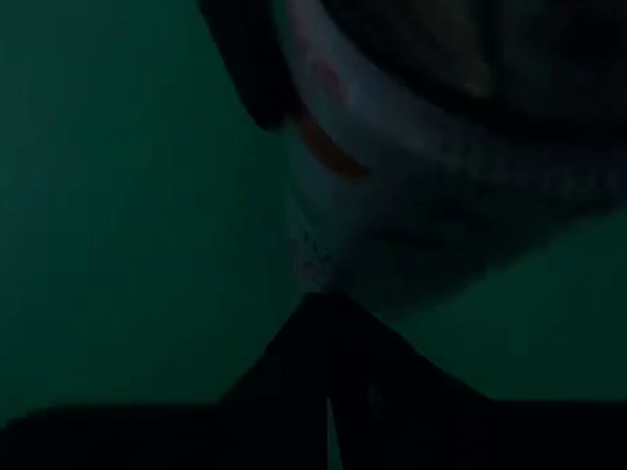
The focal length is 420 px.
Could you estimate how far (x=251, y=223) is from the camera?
0.200 meters

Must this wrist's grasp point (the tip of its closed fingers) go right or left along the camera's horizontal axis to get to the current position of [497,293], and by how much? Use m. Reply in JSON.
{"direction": "right", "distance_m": 0.081}

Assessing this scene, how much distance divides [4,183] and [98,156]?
0.049m

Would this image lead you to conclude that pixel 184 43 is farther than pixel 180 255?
Yes

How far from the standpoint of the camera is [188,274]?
0.192m

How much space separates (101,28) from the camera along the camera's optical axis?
8.96 inches

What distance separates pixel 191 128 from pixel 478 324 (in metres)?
0.166

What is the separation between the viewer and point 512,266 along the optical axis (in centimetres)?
20.0

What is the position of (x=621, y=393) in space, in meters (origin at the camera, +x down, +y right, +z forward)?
(0.067, 0.129, 0.187)

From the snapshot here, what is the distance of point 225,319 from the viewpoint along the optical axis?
0.187 meters

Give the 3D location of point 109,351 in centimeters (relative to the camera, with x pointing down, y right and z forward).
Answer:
(5.2, -9.1, 18.0)

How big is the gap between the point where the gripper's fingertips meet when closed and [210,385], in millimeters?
94

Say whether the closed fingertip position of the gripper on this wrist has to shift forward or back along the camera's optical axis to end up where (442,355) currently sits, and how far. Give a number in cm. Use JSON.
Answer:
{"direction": "forward", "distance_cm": 7.8}

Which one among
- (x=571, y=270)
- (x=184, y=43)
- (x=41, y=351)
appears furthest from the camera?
(x=184, y=43)

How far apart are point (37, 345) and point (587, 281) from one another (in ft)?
0.821

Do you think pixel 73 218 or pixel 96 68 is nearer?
pixel 73 218

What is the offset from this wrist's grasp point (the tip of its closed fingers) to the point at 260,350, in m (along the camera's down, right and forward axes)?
(0.031, -0.025, 0.074)

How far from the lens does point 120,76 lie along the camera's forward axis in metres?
0.219

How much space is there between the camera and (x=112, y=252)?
0.193 m

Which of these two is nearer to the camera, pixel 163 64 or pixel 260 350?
pixel 260 350

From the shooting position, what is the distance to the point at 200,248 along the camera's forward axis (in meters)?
0.196

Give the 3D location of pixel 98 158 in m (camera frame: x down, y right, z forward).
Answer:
(-0.039, -0.109, 0.206)

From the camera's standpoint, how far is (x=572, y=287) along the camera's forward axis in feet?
0.655

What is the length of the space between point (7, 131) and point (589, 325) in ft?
0.973

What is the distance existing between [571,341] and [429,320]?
0.062 m

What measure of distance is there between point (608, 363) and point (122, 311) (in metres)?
0.214

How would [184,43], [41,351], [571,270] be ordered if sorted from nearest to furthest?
[41,351], [571,270], [184,43]
